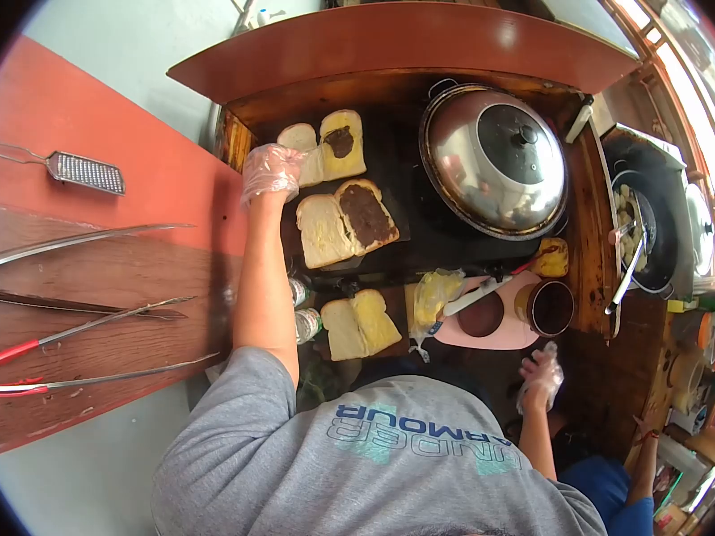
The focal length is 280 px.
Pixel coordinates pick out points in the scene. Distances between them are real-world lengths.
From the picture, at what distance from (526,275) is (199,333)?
2.475 ft

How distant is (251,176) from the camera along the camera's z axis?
0.403 meters

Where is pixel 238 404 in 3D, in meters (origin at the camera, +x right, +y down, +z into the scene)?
(-0.126, 0.142, 0.245)

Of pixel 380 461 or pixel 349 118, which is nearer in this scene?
pixel 380 461

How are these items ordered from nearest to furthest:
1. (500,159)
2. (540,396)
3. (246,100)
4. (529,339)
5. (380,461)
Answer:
(380,461) → (500,159) → (540,396) → (246,100) → (529,339)

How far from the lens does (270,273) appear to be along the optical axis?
0.401 meters

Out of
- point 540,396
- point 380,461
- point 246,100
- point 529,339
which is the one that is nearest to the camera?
point 380,461

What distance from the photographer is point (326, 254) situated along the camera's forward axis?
534mm

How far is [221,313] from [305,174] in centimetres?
32.9

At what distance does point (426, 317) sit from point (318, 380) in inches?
19.01

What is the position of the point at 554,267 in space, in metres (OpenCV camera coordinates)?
(0.504, -0.005, 0.576)

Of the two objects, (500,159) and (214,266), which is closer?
(500,159)

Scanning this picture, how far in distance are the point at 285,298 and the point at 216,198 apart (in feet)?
0.835

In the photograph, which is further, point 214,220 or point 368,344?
point 368,344

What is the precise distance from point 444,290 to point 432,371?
31.66 inches

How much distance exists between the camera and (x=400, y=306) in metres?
0.681

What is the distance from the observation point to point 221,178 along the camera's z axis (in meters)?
0.492

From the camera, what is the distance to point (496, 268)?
579 millimetres

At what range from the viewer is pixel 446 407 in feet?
1.169

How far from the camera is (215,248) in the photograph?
18.40 inches

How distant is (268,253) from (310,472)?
0.307 m

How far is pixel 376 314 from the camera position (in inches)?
25.84

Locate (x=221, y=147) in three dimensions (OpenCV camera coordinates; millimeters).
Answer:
(-288, -256, 491)
